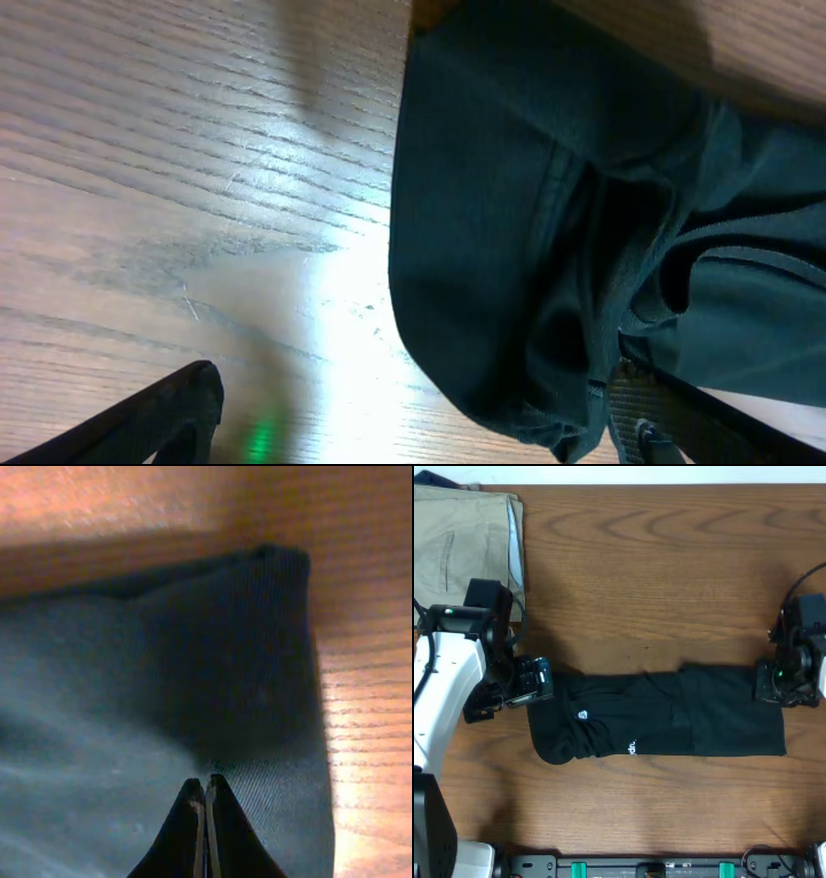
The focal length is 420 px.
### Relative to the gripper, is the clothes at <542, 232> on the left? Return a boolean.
False

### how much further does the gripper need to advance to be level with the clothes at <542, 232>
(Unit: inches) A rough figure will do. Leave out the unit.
3

